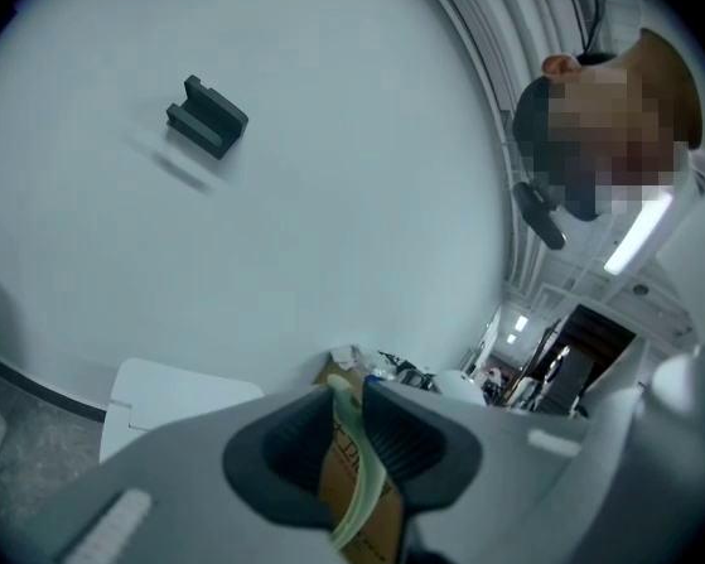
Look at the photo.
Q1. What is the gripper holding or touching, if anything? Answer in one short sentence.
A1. The gripper is holding a thin, curved, pale green strip.

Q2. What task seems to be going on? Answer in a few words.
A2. Moving a thin, flexible item

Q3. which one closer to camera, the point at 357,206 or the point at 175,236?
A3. The point at 175,236.

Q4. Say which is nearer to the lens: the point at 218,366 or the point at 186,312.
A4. The point at 186,312.

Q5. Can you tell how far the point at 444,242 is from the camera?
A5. 113.4 cm.

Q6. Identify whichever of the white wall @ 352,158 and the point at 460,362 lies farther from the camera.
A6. The point at 460,362.

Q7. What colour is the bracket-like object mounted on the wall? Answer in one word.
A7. Black

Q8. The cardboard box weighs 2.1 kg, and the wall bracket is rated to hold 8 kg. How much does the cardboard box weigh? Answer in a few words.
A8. 2.1 kg

